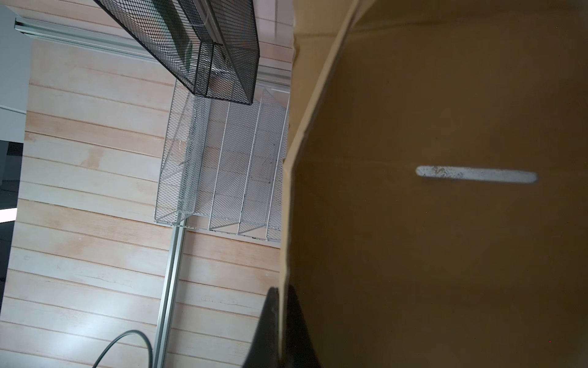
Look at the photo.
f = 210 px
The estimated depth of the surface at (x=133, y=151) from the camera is 60 cm.
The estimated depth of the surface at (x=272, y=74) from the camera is 56 cm.
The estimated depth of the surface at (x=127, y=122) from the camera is 59 cm.
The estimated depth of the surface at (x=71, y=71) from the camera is 58 cm.
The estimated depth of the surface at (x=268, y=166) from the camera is 58 cm.
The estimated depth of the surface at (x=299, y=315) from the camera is 7 cm.
